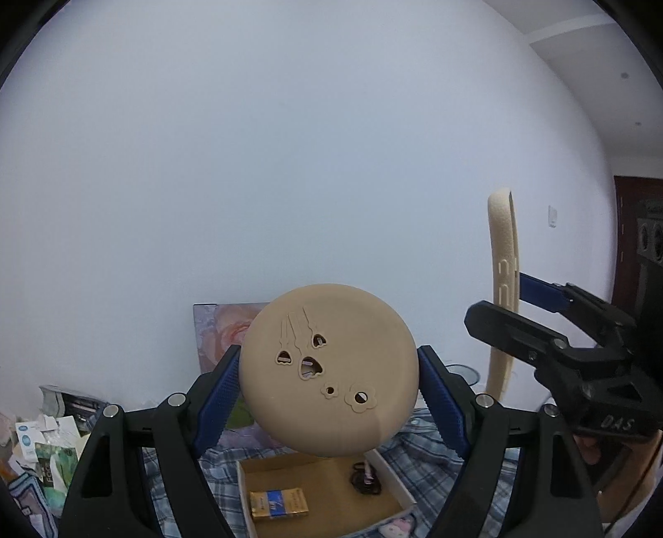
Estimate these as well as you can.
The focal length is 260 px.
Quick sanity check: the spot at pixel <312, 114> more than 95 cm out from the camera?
No.
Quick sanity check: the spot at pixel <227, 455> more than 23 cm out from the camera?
Yes.
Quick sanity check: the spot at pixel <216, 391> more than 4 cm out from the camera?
Yes.
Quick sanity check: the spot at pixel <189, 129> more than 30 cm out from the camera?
Yes.
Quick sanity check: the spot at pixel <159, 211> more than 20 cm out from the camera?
Yes.
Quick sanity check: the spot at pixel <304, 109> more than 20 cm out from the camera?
Yes.
